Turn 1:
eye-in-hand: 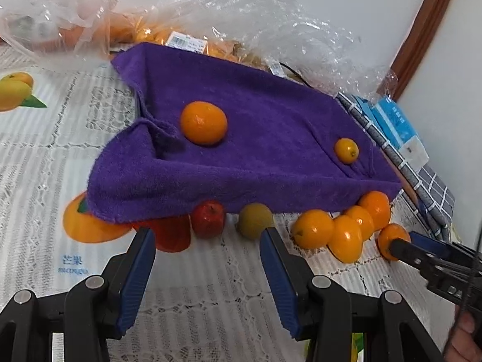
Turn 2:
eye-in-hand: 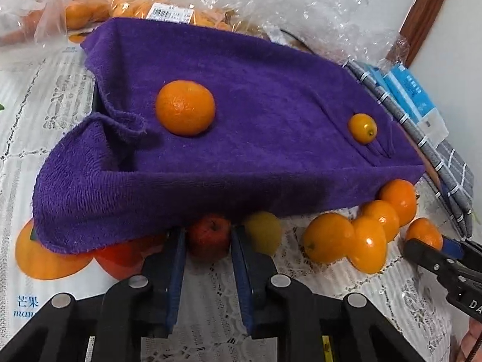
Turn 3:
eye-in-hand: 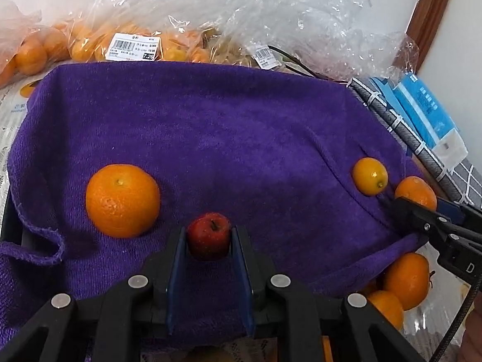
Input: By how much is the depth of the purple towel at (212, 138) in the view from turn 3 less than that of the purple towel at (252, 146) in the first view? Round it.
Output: 5 cm.
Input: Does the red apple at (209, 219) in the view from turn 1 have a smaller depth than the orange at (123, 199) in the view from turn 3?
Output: Nope.
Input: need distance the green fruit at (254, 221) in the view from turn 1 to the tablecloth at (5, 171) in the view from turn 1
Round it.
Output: 18 cm.
